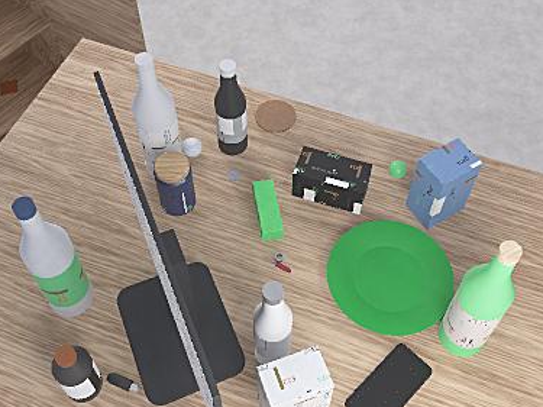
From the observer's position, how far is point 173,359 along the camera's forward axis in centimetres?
115.2

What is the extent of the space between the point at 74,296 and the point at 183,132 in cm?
42.8

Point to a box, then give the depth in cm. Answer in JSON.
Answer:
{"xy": [442, 183], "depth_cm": 117.0}

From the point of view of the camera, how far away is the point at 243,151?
139.5 cm

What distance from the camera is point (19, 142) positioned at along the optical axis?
1405 millimetres

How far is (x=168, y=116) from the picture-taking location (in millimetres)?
1211

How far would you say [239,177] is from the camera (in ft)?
4.454

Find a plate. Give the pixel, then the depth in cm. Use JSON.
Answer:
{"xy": [390, 278], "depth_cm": 123.9}

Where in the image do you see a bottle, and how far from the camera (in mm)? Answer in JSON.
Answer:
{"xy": [480, 303], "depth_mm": 1009}

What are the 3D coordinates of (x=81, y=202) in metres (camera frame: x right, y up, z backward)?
(-0.366, 0.003, -1.328)

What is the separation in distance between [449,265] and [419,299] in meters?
0.085

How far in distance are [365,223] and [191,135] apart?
0.406 meters

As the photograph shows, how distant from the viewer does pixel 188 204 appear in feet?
4.233

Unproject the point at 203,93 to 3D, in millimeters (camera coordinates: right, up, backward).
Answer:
(-148, 239, -1478)

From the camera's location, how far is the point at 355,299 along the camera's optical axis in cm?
121.3

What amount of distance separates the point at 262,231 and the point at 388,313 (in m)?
0.265

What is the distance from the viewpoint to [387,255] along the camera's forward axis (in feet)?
4.145
